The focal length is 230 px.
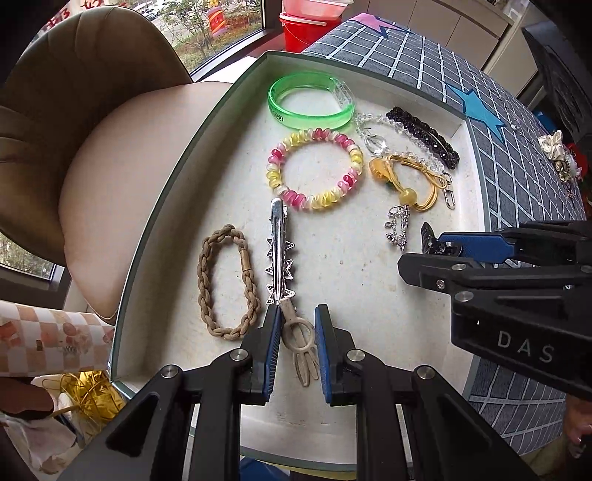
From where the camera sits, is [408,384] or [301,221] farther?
[301,221]

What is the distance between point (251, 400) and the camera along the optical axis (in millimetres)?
64

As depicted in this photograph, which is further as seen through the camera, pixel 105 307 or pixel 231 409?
pixel 105 307

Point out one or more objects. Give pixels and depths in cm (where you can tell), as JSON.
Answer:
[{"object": "tan chair", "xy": [93, 122]}, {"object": "beige hair clip", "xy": [298, 333], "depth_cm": 12.8}, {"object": "brown braided tie", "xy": [226, 285]}, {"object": "silver star clip", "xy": [278, 255], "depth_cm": 13.3}, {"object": "shallow grey-green tray", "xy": [207, 133], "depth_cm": 13.3}]

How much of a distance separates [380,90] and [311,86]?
6.8 centimetres

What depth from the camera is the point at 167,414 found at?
0.045 metres

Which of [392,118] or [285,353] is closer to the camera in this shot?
[285,353]

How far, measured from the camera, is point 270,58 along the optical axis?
0.158 m

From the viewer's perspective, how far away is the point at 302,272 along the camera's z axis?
13.7 centimetres

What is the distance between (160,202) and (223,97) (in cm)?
9.1

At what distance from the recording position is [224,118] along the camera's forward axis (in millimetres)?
145

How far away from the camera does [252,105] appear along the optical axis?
0.168 meters

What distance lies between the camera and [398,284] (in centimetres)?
13.8

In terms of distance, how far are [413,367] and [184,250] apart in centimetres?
17.3

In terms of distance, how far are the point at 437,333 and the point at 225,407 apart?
14.4 centimetres

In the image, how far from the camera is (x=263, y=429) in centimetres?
10.9

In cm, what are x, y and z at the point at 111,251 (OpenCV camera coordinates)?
(-27.6, -0.1, 25.4)

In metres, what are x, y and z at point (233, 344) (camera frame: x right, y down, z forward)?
(-0.039, 0.055, 0.125)
